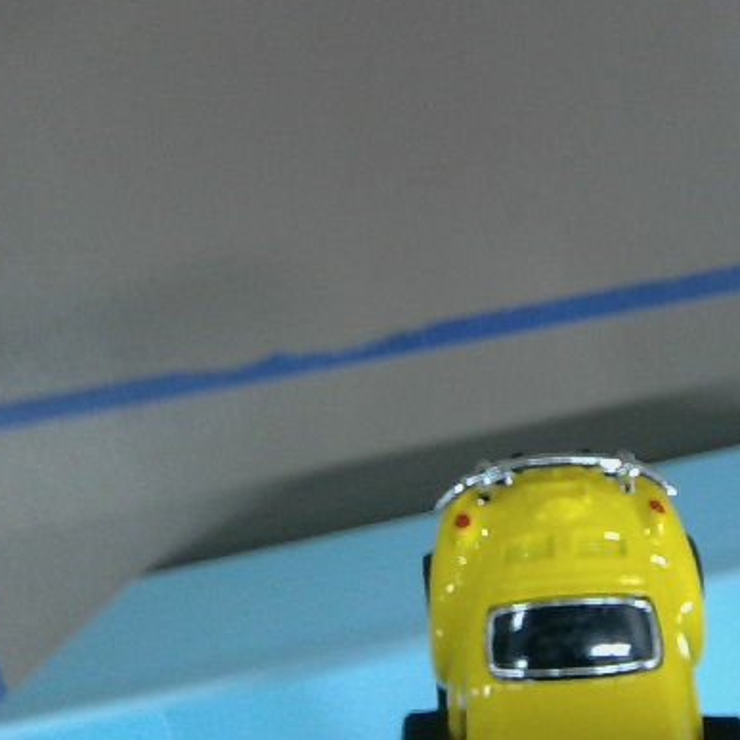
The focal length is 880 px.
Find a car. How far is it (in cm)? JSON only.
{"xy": [563, 568], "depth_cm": 13.5}
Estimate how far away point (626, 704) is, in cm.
12.6
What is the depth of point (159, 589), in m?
0.308
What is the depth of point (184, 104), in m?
0.302
